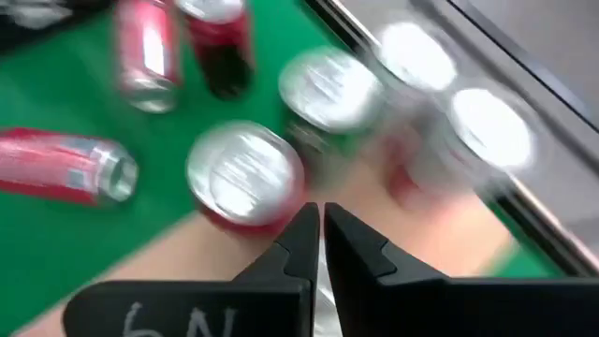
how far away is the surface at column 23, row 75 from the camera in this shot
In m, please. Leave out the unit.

0.361

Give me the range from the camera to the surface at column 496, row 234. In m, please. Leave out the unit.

0.282

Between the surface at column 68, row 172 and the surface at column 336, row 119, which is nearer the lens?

surface at column 336, row 119

